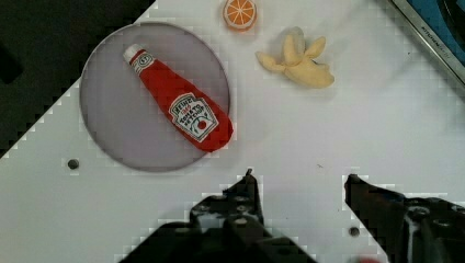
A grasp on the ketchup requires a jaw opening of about 5.8 centimetres.
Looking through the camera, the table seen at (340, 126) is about 58.2 centimetres away.
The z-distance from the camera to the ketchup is 50.1 centimetres.
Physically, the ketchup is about 22.2 centimetres in length.
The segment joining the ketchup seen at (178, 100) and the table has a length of 28.0 centimetres.
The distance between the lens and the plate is 55.4 centimetres.
